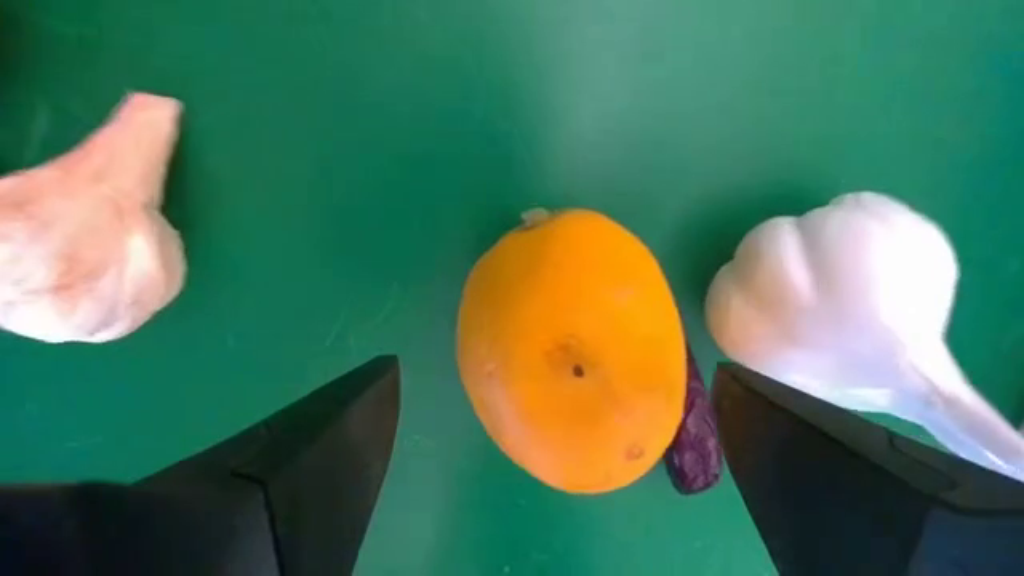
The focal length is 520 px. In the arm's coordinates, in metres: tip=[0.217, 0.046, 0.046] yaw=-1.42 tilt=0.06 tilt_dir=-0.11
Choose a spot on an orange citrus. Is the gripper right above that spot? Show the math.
Orange citrus: at (572, 348)
Spot straight below the gripper: (566, 377)
Offset right in the picture ≈ 0.000 m
Offset up in the picture ≈ 0.011 m
Picture right, in the arm's axes = (cos(yaw), sin(yaw)) = (cos(-1.42), sin(-1.42)) = (0.150, -0.989)
Picture up, in the arm's axes = (-sin(yaw), cos(yaw)) = (0.989, 0.150)
Move = offset right × picture right + offset up × picture up = 0.000 × (0.150, -0.989) + 0.011 × (0.989, 0.150) = (0.011, 0.002) m
New position = tip + move = (0.217, 0.046) + (0.011, 0.002) = (0.228, 0.048) m
Distance to move = √(0.011² + 0.002²) = 0.011 m
Lined up (within 0.02 m)? 0.011 < 0.02, so yes
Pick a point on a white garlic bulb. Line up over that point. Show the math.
White garlic bulb: at (848, 304)
Spot straight below the gripper: (566, 377)
Offset right in the picture ≈ 0.065 m
Offset up in the picture ≈ 0.012 m
Picture right, in the arm's axes = (cos(yaw), sin(yaw)) = (cos(-1.42), sin(-1.42)) = (0.150, -0.989)
Picture up, in the arm's axes = (-sin(yaw), cos(yaw)) = (0.989, 0.150)
Move = offset right × picture right + offset up × picture up = 0.065 × (0.150, -0.989) + 0.012 × (0.989, 0.150) = (0.022, -0.062) m
New position = tip + move = (0.217, 0.046) + (0.022, -0.062) = (0.239, -0.016) m
Distance to move = √(0.022² + (-0.062)²) = 0.066 m
Lined up to begin with (within 0.02 m)? 0.066 ≥ 0.02, so no
